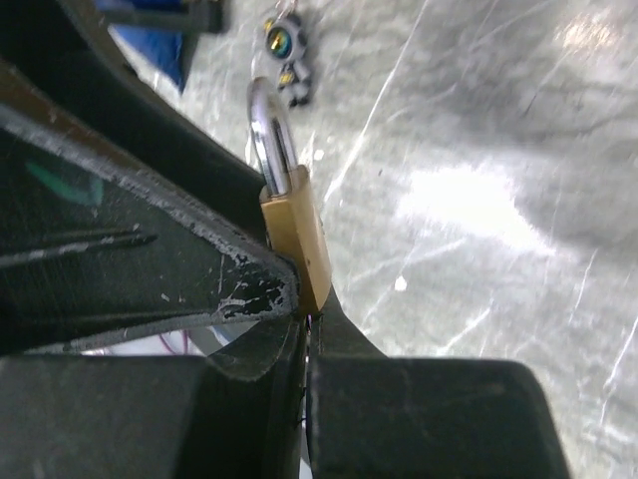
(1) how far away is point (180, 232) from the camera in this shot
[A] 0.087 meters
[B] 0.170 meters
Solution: [A]
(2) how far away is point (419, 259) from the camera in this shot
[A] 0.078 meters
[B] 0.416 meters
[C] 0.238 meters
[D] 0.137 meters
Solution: [C]
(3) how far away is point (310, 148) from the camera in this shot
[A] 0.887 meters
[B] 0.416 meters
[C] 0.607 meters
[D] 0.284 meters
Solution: [D]
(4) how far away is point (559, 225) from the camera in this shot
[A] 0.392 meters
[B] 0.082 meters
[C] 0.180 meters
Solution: [C]
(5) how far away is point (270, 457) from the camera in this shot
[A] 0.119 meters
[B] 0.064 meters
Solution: [B]
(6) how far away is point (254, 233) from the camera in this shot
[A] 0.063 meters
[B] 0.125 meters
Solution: [B]
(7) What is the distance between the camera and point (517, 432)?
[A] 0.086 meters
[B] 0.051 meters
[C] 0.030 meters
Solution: [C]
